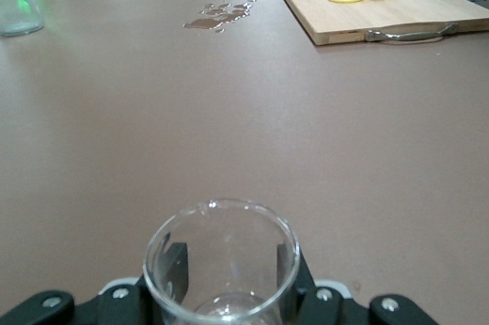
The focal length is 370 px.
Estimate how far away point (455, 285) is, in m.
0.171
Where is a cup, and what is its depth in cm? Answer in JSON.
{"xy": [222, 262], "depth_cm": 16.1}
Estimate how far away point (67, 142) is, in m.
0.298
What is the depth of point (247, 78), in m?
0.379
